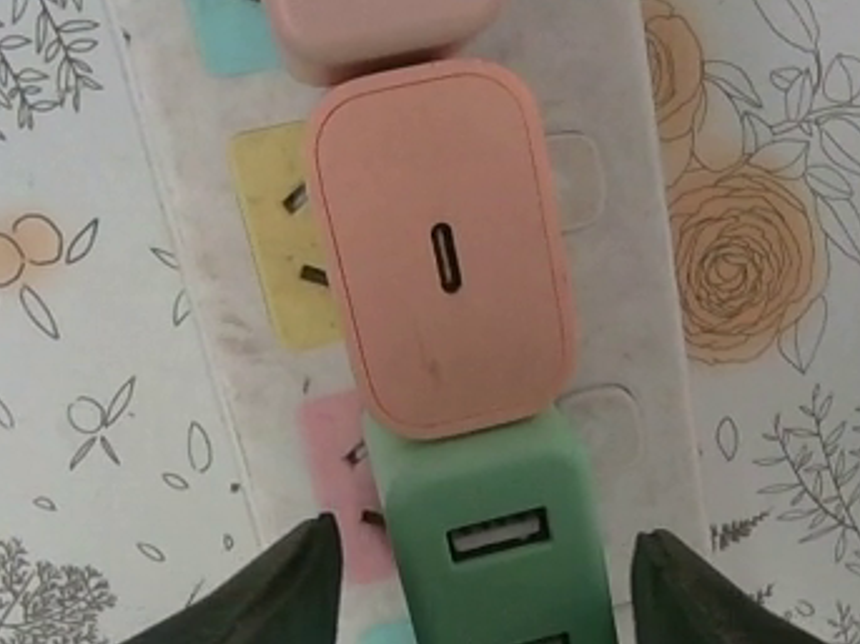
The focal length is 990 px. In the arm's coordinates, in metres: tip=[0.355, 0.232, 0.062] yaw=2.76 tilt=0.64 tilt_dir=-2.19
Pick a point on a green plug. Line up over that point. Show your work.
Green plug: pixel (497, 605)
Where the gripper would land: (484, 546)
Gap right in the image: about -0.003 m
Gap up in the image: about 0.003 m
Image right, in the arm's axes = (cos(yaw), sin(yaw)) = (cos(2.76), sin(2.76)) = (-0.928, 0.372)
Image up, in the arm's axes = (-sin(yaw), cos(yaw)) = (-0.372, -0.928)
Move = gap right * image right + gap up * image up = -0.003 * (-0.928, 0.372) + 0.003 * (-0.372, -0.928) = (0.002, -0.004) m
Target = tip + move = (0.355, 0.232) + (0.002, -0.004) = (0.357, 0.228) m
Distance to move = sqrt(0.002^2 + (-0.004)^2) = 0.004 m
Already lined up (within 0.02 m)? 0.004 < 0.02, so yes
